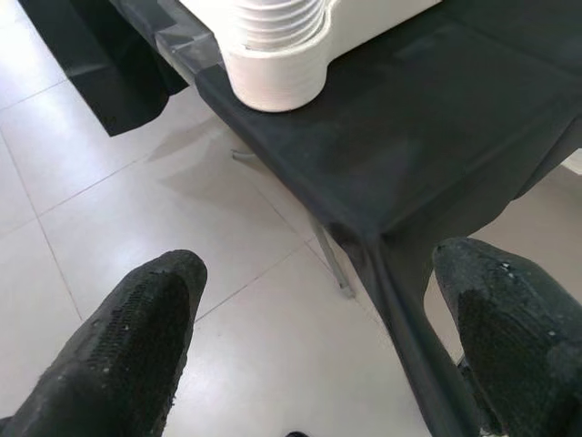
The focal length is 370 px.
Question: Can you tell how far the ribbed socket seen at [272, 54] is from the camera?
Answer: 232 millimetres or so.

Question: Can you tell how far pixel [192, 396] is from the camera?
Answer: 824 millimetres or so.

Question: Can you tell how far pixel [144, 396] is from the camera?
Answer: 65 millimetres or so.

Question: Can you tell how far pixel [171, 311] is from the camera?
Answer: 79 millimetres or so.

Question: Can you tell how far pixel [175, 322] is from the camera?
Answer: 80 millimetres or so.

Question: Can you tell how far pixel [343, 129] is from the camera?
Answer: 266 millimetres or so.

